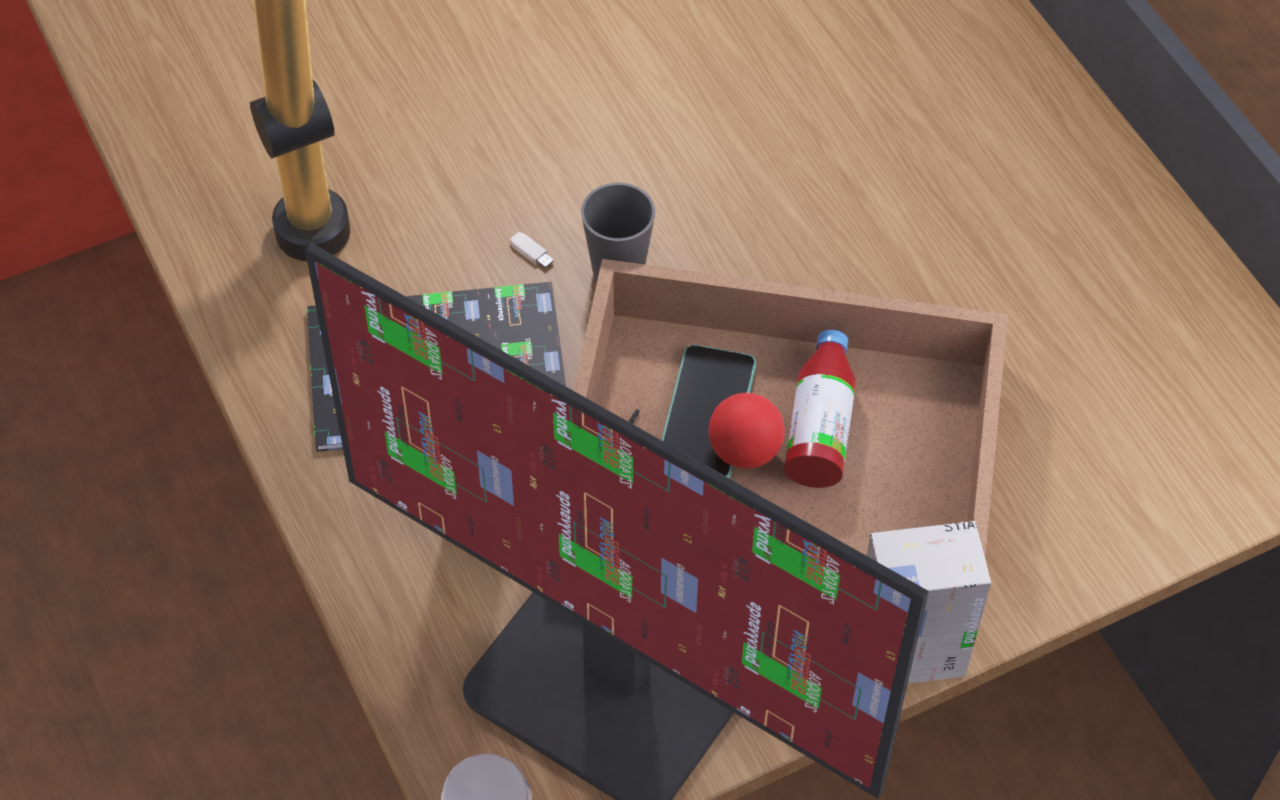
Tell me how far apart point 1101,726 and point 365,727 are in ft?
3.128

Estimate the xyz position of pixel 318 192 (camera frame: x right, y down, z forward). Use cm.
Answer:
(-32.1, -20.7, 225.3)

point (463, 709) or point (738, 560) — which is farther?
point (463, 709)

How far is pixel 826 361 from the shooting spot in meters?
2.176

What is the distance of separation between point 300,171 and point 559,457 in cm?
60.2

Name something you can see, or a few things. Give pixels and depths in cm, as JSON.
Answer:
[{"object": "bottle", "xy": [821, 415], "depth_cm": 214.1}, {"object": "plug", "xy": [531, 250], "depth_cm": 231.1}]

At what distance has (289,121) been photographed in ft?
7.045

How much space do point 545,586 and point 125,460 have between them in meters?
1.358

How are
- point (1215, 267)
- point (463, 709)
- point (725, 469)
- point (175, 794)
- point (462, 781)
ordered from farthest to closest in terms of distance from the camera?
point (175, 794) > point (1215, 267) > point (725, 469) > point (463, 709) > point (462, 781)

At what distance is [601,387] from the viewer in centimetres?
222.5

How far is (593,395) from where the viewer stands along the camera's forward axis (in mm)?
2194

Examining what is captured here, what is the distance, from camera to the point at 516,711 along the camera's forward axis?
2020mm

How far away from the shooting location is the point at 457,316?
2.264 m

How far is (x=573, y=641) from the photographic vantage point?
2.059m

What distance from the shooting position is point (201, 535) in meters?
3.075

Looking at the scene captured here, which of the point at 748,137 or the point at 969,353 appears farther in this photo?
the point at 748,137

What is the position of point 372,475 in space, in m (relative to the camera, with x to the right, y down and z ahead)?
(-0.236, 0.067, 1.990)

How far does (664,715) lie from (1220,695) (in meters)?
0.999
